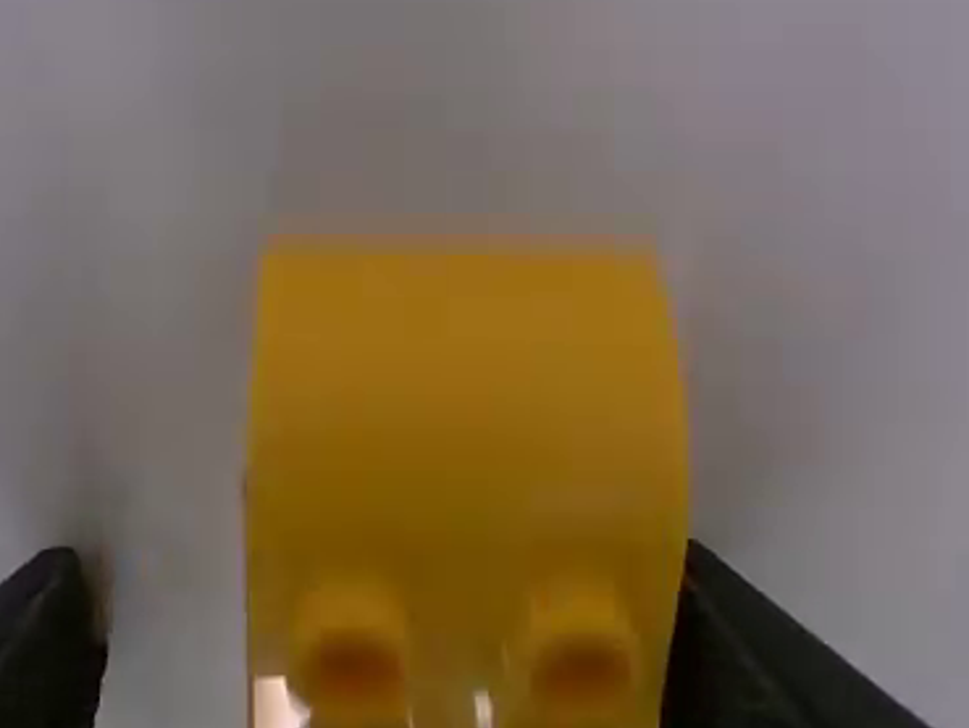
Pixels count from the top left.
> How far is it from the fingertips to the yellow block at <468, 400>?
0.032 metres
